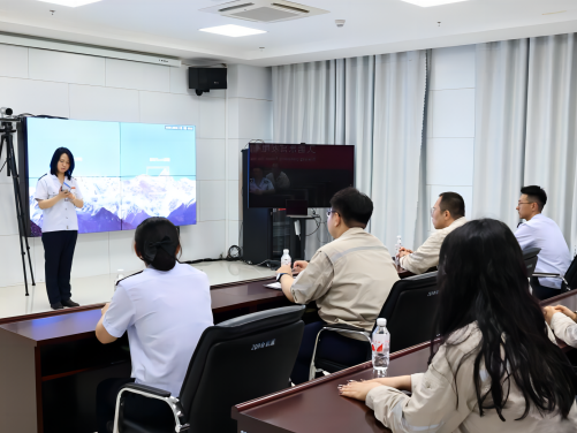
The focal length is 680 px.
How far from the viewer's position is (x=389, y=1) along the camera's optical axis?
5.97 metres

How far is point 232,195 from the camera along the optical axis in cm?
949

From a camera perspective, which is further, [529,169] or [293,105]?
[293,105]

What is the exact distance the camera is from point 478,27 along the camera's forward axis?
681 cm

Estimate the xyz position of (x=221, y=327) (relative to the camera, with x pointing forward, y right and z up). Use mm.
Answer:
(2195, -216, -360)

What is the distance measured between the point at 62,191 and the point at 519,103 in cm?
471

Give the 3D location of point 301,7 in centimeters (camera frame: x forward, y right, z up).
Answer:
(622, 12, 190)

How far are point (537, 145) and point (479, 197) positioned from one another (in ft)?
2.72

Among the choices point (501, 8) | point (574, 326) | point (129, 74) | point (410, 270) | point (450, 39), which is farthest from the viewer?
point (129, 74)

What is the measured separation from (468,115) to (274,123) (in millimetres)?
3032

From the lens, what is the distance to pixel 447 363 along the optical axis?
162cm

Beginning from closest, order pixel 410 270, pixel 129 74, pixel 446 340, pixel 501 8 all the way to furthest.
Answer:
1. pixel 446 340
2. pixel 410 270
3. pixel 501 8
4. pixel 129 74

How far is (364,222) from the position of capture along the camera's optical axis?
3569 millimetres

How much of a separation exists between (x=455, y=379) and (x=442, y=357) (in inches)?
2.3

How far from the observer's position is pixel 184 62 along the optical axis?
9.00 meters

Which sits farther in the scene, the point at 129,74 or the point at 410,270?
the point at 129,74

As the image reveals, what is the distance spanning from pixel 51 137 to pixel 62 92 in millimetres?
698

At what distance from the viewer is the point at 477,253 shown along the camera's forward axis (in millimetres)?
1651

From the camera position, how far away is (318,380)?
219cm

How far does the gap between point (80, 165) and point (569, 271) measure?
17.6 ft

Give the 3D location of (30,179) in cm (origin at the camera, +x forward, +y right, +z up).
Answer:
(730, -272, 39)

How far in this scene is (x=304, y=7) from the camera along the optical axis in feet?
20.4

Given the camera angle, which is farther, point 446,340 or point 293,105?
point 293,105
